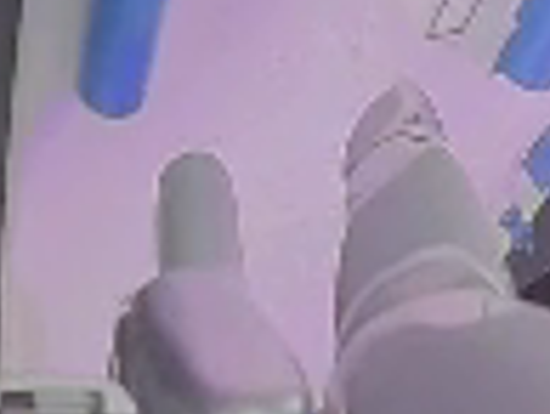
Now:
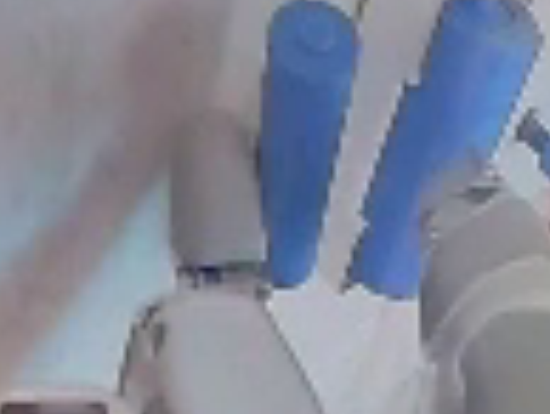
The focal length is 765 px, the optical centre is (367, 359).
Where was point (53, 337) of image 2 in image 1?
[310, 38]
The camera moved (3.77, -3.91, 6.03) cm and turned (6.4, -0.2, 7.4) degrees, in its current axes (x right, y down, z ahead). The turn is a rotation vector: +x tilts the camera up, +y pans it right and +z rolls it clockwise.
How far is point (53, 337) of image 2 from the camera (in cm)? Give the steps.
Match in image 1: (310, 38)
Lens distortion: too large to triangulate
Depth by eye ≈ 13.7 cm
